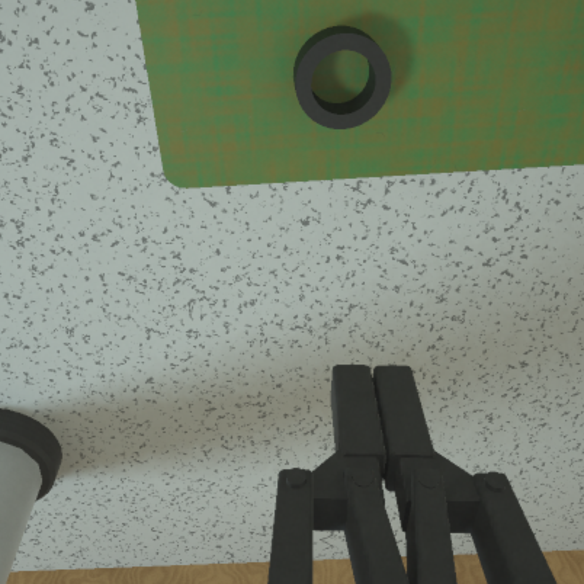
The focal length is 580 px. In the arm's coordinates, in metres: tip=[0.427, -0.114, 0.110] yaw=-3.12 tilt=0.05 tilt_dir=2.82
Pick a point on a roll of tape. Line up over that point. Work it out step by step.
Roll of tape: at (363, 99)
Where the gripper would land: (314, 152)
Gap right in the image ≈ 0.023 m
Gap up in the image ≈ 0.034 m
Image right, in the arm's axes = (cos(yaw), sin(yaw)) = (cos(-3.12), sin(-3.12)) = (-1.000, -0.022)
Image up, in the arm's axes = (-sin(yaw), cos(yaw)) = (0.022, -1.000)
Move = gap right × image right + gap up × image up = 0.023 × (-1.000, -0.022) + 0.034 × (0.022, -1.000) = (-0.022, -0.035) m
Target = tip + move = (0.427, -0.114) + (-0.022, -0.035) = (0.405, -0.149) m
Length of the move = √((-0.022)² + (-0.035)²) = 0.041 m
Lined up to begin with (within 0.02 m)? 0.041 ≥ 0.02, so no
